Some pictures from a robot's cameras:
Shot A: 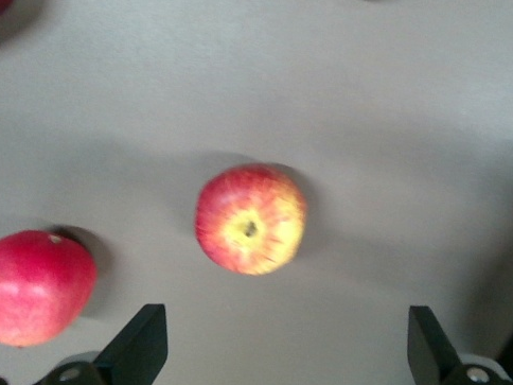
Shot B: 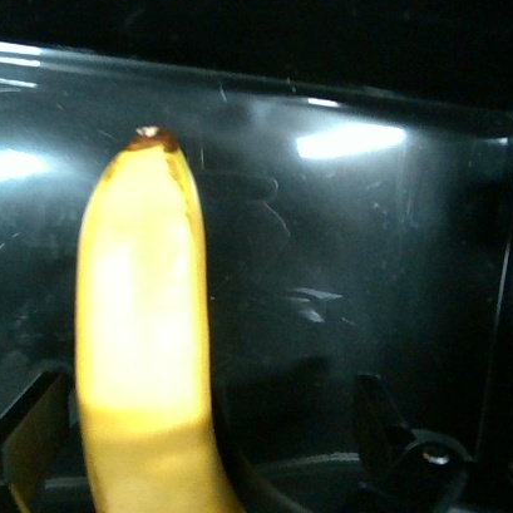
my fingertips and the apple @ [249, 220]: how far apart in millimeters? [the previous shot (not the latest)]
roughly 103 mm
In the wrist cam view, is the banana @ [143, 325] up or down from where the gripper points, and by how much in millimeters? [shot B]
up 38 mm
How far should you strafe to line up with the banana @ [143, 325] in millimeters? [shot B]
left 14 mm
